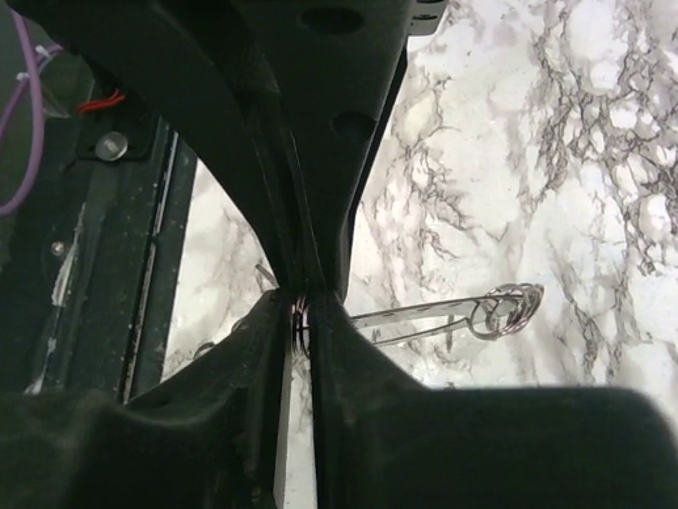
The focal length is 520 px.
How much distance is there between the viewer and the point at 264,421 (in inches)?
3.64

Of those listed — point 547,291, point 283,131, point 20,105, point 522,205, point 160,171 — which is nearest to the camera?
point 283,131

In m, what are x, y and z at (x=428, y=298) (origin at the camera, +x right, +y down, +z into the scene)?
(0.065, 0.032, 0.383)

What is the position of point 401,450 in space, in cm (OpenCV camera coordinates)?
(0.4, 1.2, 3.1)

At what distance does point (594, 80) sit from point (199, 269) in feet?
1.21

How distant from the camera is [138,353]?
1.285 feet

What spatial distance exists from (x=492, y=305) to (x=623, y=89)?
225mm

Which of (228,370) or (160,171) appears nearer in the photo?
(228,370)

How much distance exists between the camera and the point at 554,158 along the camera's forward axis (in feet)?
1.36

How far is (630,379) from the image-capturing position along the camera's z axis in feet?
1.15

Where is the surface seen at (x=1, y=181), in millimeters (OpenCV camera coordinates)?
(-307, -66, 451)

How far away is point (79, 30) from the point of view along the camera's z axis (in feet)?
0.22

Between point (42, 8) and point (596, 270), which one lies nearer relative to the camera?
point (42, 8)

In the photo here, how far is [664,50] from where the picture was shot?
1.457 feet

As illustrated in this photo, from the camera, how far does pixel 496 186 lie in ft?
1.35

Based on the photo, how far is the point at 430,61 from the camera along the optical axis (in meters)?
0.46

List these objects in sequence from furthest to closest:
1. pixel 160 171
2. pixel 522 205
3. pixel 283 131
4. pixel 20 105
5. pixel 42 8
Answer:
pixel 20 105 → pixel 160 171 → pixel 522 205 → pixel 283 131 → pixel 42 8

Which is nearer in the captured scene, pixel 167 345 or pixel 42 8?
pixel 42 8

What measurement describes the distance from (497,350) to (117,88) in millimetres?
404

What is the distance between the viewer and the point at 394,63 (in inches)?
2.94

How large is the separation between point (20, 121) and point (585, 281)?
0.52m

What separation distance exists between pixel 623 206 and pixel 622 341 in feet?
0.34

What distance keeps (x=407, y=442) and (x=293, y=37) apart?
5.4 cm
